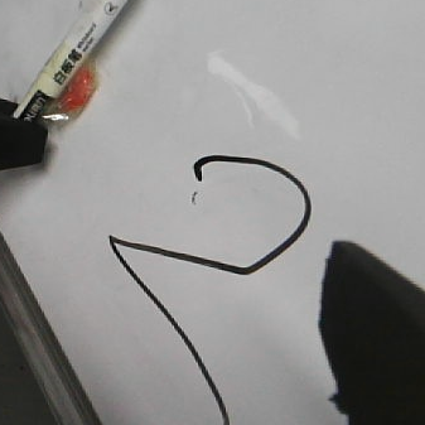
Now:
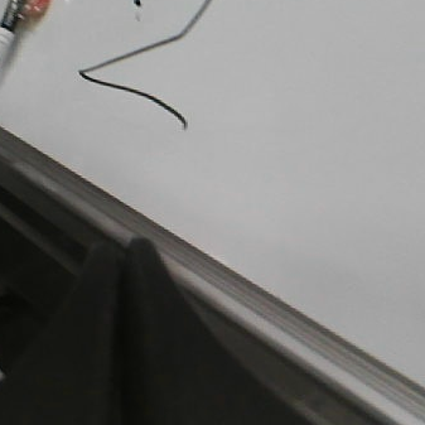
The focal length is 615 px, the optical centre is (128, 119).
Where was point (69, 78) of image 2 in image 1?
[97, 240]
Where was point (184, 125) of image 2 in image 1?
[225, 424]
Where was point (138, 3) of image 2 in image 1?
[198, 174]
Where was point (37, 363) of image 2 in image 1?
on the gripper
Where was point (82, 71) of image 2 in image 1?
[113, 239]
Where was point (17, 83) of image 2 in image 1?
[37, 203]
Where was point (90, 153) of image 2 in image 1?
[104, 374]
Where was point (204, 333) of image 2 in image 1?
on the gripper
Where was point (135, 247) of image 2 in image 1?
on the gripper
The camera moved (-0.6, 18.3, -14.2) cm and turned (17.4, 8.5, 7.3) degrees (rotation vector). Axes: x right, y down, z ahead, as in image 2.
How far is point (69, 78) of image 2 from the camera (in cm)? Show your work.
Match in image 1: (97, 240)
Lens distortion: small
With the camera's turn undone = (97, 240) rotated by (-17.4, -8.5, -7.3) degrees = (25, 467)
Parallax in y = 467 - 78 = 389 px
Pixels from centre = 467 - 119 = 348 px
Depth = (focal length * move down - pixels from centre * move ahead) / parallax = (615 * 18.3 - 348 * (-14.2)) / 389 = (11254.5 - (-4941.6)) / 389 = 16196.1 / 389 = 41.6 cm
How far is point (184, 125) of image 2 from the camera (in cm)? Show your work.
Match in image 1: (225, 424)
Lens distortion: small
With the camera's turn undone = (225, 424) rotated by (-17.4, -8.5, -7.3) degrees = (204, 684)
Parallax in y = 684 - 125 = 559 px
Pixels from centre = 684 - 119 = 565 px
Depth = (focal length * move down - pixels from centre * move ahead) / parallax = (615 * 18.3 - 565 * (-14.2)) / 559 = (11254.5 - (-8023)) / 559 = 19277.5 / 559 = 34.5 cm
